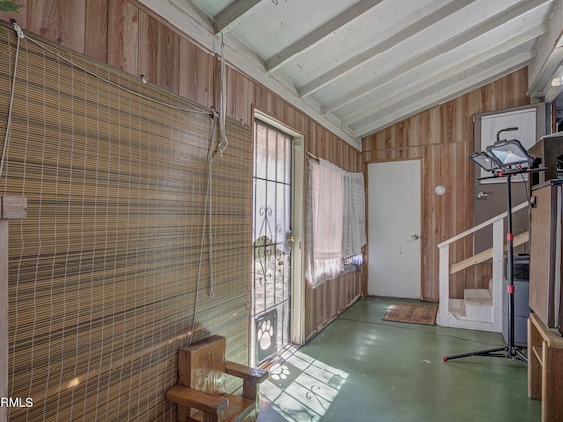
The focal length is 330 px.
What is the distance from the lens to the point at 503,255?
3441mm

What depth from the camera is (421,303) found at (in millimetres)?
4720

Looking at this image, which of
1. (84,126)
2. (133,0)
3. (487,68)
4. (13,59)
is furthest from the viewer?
(487,68)

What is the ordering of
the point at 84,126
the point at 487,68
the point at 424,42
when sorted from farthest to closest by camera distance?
the point at 487,68
the point at 424,42
the point at 84,126

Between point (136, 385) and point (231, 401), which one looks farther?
point (231, 401)

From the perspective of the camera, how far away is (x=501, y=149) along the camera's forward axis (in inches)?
96.2

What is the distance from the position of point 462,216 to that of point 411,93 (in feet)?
6.21

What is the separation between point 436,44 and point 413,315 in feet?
9.96

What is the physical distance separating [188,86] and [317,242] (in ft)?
6.70

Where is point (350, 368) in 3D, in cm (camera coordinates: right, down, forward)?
(56, 128, 271)

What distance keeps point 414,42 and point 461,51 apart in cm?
80

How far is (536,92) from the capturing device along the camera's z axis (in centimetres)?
413

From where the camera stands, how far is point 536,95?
4157 mm

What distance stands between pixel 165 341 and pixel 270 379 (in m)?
1.23

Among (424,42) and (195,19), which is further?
(424,42)

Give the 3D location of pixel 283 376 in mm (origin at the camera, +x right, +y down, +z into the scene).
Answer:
(18, 1278, 2547)

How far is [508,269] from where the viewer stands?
2.88 meters

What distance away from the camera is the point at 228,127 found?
6.61 ft

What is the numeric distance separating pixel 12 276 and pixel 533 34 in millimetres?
4565

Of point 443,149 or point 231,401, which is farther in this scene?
point 443,149

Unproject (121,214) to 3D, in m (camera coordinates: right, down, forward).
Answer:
(-0.66, 0.01, 1.35)

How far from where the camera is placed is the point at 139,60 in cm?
145

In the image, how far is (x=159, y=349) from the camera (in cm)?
154
